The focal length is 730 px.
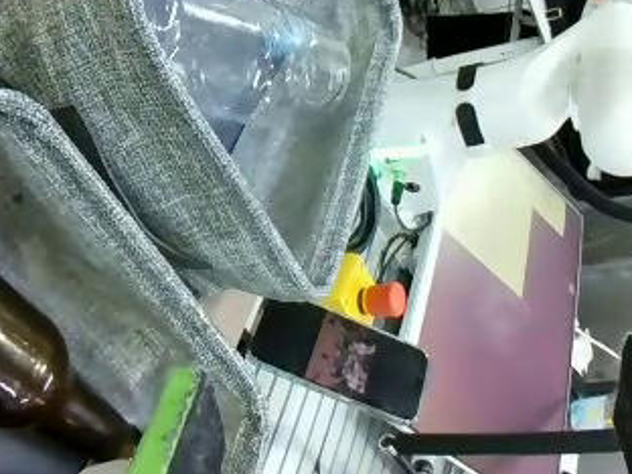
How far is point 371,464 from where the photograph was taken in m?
0.89

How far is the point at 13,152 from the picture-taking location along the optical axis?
0.27 m

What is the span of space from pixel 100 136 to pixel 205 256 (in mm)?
85

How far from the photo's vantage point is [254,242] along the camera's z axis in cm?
35.0

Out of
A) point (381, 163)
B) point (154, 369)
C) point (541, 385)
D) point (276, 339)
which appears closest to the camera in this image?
point (154, 369)

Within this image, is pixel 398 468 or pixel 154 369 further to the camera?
pixel 398 468

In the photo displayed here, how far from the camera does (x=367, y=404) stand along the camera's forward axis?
2.025ft

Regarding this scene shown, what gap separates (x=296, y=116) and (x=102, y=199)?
26.8 centimetres

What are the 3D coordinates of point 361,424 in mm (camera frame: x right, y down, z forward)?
(57, 230, 883)

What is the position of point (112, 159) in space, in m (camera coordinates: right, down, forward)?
(-0.093, -0.035, 0.324)

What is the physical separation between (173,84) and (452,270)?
2.545ft

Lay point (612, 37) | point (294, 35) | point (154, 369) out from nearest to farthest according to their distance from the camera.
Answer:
point (154, 369)
point (294, 35)
point (612, 37)

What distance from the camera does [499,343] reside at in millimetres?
1034

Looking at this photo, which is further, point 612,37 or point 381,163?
point 381,163

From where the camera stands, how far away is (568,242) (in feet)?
4.25

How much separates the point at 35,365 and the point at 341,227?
0.22 meters

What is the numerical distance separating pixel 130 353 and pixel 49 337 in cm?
7.2

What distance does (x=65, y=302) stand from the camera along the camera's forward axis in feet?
1.10

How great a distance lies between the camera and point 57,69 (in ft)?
0.97

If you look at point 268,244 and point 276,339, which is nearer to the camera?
point 268,244

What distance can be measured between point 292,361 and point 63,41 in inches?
15.26

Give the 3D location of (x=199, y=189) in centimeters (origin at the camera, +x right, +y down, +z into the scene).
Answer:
(-5.3, -2.1, 33.0)

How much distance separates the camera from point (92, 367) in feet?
1.13
